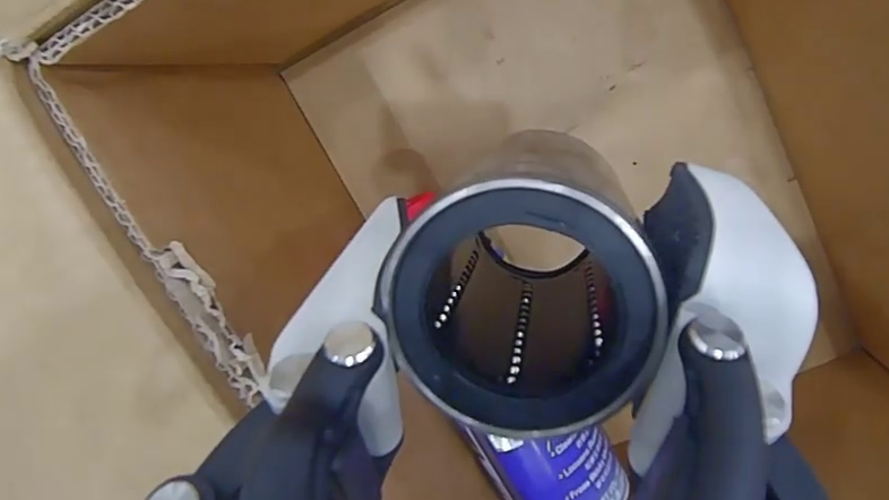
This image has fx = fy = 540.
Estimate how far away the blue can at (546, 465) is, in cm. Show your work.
True size ≈ 6.3 cm
Edges: (500, 495), (602, 431)
Apparent size = √((602 − 500)² + (495 − 431)²) = 120 px
Distance from the camera = focal length × true size ÷ apparent size = 540 × 6.3 ÷ 120 = 28.4 cm
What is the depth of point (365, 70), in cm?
28.1
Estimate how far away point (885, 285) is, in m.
0.245
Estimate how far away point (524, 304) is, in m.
0.132
